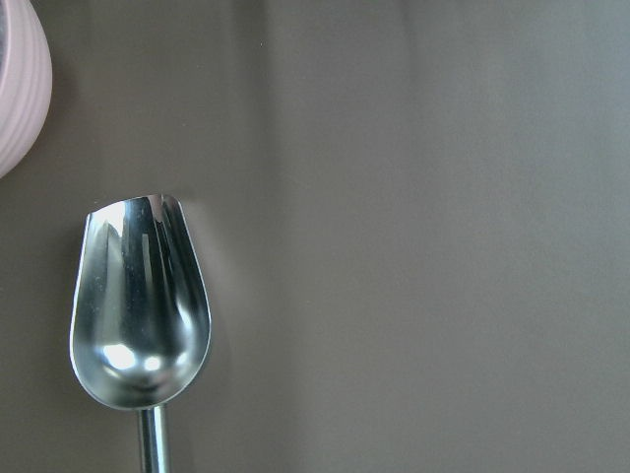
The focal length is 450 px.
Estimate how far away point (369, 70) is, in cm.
33.7
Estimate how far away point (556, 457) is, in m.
0.321
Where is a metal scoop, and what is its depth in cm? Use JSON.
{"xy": [141, 314], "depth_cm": 31.7}
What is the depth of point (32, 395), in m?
0.344
